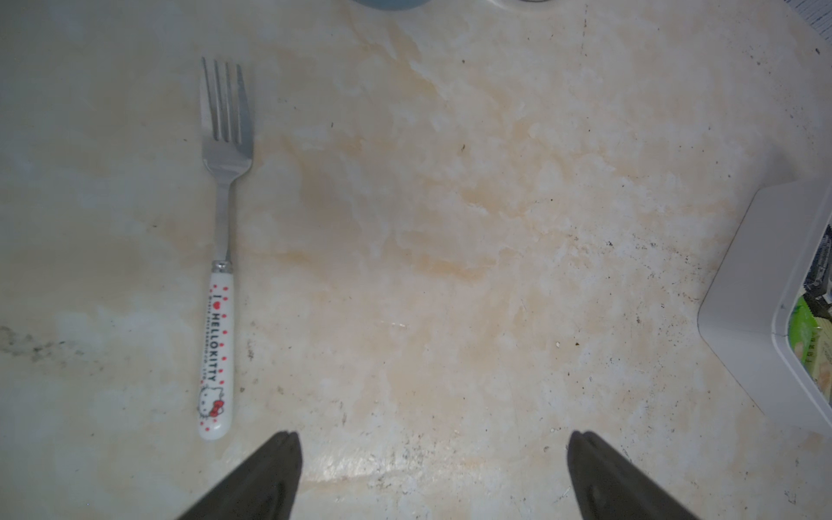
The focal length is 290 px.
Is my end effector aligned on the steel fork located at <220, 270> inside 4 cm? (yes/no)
No.
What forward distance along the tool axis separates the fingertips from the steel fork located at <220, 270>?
7.5 cm.
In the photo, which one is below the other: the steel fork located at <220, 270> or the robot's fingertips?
The robot's fingertips.
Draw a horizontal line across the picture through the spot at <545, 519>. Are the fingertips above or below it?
Above.
